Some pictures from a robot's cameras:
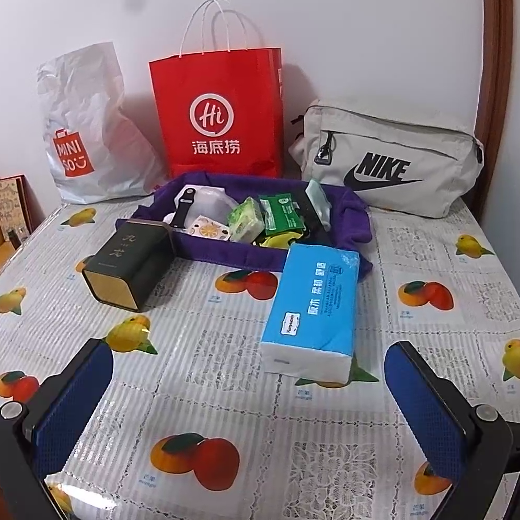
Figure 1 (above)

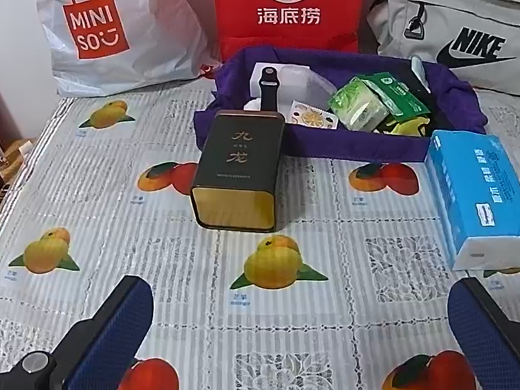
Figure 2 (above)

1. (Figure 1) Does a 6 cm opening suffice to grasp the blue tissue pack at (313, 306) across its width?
no
